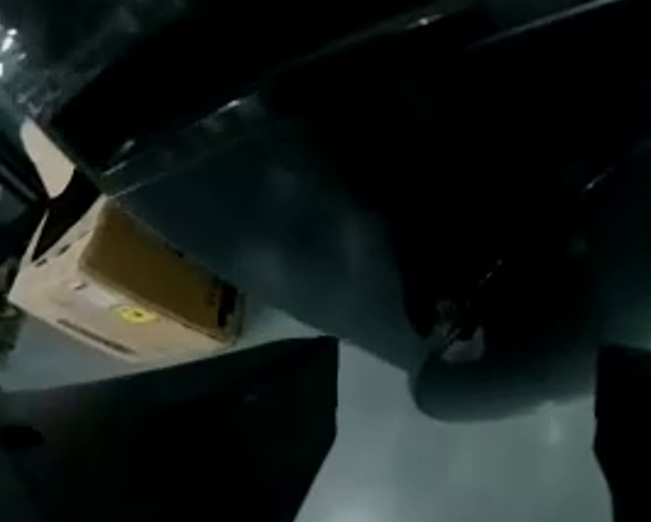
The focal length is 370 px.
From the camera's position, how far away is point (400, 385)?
32.24 inches

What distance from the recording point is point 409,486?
0.717 m

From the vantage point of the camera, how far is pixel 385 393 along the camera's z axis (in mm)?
832

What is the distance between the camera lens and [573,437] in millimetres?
570

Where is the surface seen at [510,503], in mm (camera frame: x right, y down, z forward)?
(290, 466, 595)

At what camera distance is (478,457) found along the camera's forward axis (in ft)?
2.174

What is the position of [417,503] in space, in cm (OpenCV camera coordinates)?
(14.2, 48.5, 69.5)

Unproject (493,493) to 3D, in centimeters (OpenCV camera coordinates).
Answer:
(26.8, 45.1, 62.0)

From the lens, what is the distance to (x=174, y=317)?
3.239 ft

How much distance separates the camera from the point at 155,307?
0.947 metres

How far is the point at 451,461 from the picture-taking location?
690mm

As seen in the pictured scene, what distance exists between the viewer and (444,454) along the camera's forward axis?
0.703 meters
